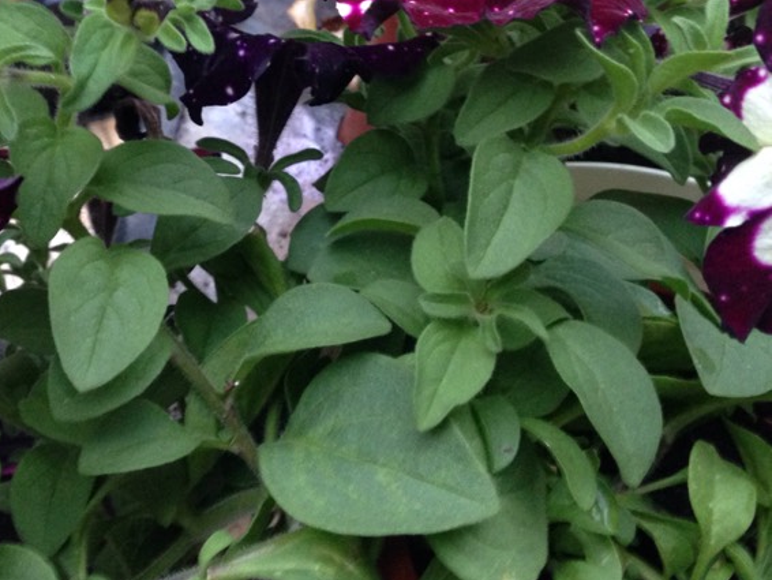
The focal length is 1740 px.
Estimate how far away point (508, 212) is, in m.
0.351
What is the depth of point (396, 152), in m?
0.411
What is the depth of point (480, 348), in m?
0.356
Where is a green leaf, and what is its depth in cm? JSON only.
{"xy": [373, 457], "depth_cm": 35.3}
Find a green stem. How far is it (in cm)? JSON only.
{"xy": [214, 400], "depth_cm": 37.6}
